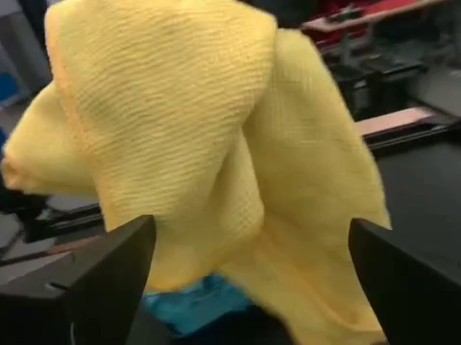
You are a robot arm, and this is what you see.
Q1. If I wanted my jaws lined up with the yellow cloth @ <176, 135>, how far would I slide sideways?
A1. Left by 2.9 centimeters.

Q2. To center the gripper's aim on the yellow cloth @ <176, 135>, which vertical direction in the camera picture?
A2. Up.

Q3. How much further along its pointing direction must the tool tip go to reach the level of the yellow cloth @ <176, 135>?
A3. 1.6 centimeters.

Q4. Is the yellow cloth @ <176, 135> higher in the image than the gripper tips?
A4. Yes.

